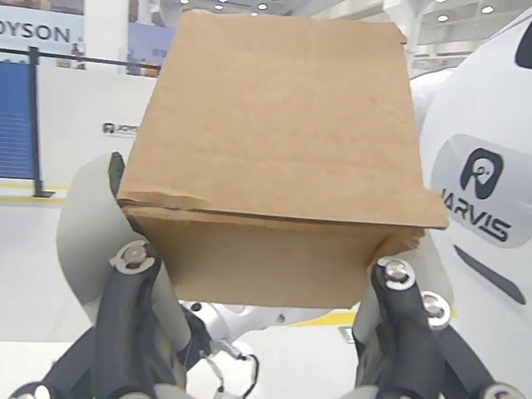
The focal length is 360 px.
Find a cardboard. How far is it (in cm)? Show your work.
Position in the image: (272, 172)
Opposite edges: (131, 152), (420, 170)
Apparent size = √((420 - 131)² + (170 - 152)²) = 290 px
Actual size ≈ 7.8 cm
Distance from the camera = focal length · actual size / apparent size = 360 · 7.8 / 290 = 9.7 cm
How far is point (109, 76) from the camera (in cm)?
275.7
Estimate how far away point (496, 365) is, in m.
0.256
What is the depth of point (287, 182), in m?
0.092
